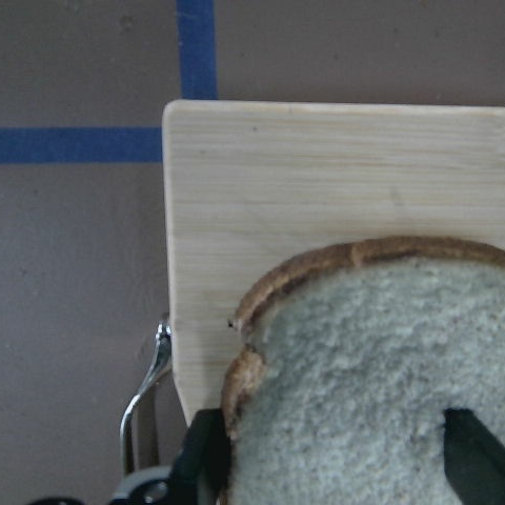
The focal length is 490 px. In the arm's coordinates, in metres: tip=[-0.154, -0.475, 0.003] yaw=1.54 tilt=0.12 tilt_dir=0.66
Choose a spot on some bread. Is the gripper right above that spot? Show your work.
Bread: at (371, 336)
Going straight down, the gripper lands at: (331, 428)
Error right in the picture: about 0.009 m
Error up in the picture: about 0.039 m
Picture right, in the arm's axes = (cos(yaw), sin(yaw)) = (cos(1.54), sin(1.54)) = (0.031, 1.000)
Picture up, in the arm's axes = (-sin(yaw), cos(yaw)) = (-1.000, 0.031)
Move = error right * picture right + error up * picture up = 0.009 * (0.031, 1.000) + 0.039 * (-1.000, 0.031) = (-0.039, 0.010) m
Target = tip + move = (-0.154, -0.475) + (-0.039, 0.010) = (-0.193, -0.465) m
Distance to move = sqrt((-0.039)^2 + 0.010^2) = 0.040 m
Lined up (within 0.02 m)? 0.040 >= 0.02, so no
